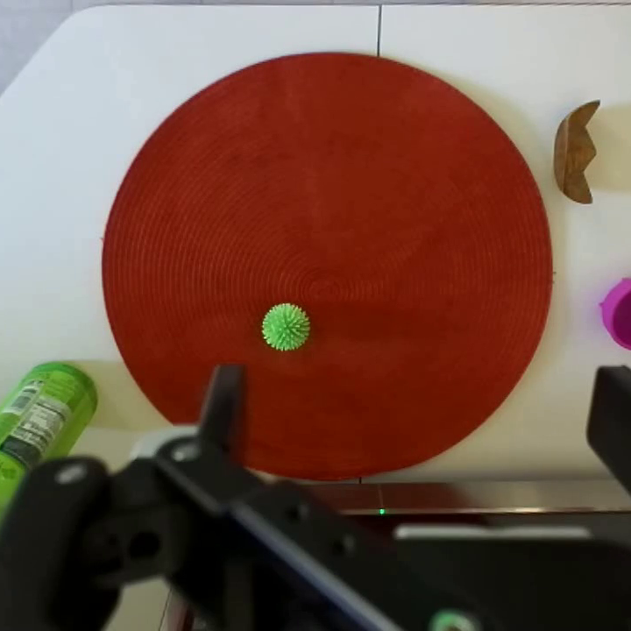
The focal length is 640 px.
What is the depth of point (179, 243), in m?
0.531
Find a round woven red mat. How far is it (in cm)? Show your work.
Pixel: (326, 192)
Opposite edges: (137, 154), (523, 373)
Apparent size = √((523 − 137)² + (373 − 154)²) = 444 px
Real size ≈ 37.2 cm
Depth = focal length × real size / apparent size = 640 × 37.2 / 444 = 53.6 cm
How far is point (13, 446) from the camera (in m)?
0.445
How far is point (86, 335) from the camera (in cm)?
56.1
